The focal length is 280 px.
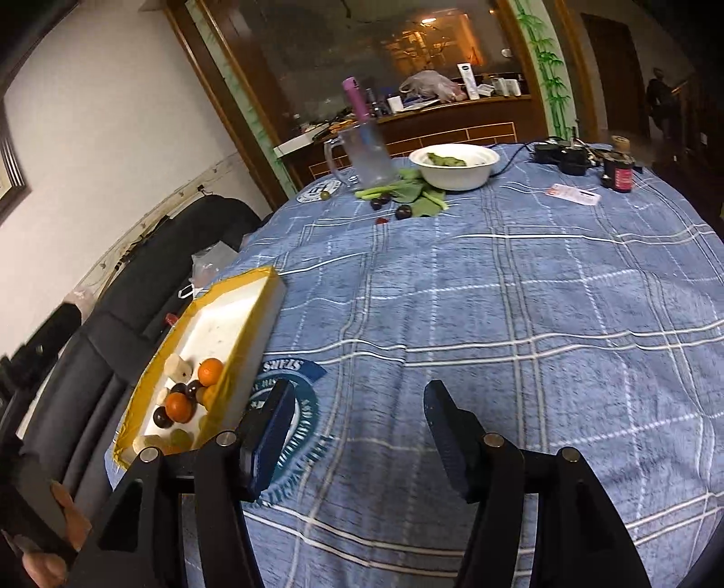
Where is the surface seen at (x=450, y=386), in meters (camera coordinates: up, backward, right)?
(-0.055, -0.192, 0.068)

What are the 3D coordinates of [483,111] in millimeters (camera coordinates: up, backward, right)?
(766, -772, 480)

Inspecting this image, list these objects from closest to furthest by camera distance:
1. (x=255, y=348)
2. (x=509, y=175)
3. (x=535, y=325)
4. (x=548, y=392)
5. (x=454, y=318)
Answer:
(x=548, y=392) < (x=535, y=325) < (x=454, y=318) < (x=255, y=348) < (x=509, y=175)

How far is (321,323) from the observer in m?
0.29

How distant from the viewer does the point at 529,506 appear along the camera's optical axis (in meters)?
0.11

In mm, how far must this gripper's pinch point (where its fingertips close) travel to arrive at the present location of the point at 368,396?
85

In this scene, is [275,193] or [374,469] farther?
[275,193]

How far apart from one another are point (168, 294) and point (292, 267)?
34.49 inches

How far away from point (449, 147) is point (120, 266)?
1.34m

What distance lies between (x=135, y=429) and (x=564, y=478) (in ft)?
1.36

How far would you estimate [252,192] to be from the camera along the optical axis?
162.3 cm

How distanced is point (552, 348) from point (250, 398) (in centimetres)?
27.5

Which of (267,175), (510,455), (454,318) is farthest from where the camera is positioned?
(267,175)

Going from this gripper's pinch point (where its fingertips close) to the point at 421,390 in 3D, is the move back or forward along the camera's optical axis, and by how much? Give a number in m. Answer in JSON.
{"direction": "forward", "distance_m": 0.069}

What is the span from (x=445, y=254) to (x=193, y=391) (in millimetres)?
322

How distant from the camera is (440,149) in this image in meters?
0.43

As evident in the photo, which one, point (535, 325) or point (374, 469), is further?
point (535, 325)

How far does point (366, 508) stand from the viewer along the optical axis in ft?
0.48

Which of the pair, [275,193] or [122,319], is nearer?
[122,319]

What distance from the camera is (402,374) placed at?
214mm

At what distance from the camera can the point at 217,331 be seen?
369 millimetres

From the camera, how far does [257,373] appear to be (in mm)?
279

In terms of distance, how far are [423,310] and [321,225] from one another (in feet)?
0.98

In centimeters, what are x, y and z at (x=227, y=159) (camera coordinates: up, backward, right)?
(97.3, -143.7, -83.0)

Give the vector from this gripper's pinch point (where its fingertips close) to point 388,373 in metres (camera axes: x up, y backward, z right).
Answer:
(-0.012, -0.089, 0.024)

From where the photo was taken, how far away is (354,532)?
13.5cm

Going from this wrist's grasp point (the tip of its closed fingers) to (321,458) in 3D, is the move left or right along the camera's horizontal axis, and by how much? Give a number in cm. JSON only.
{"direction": "left", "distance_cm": 2.8}
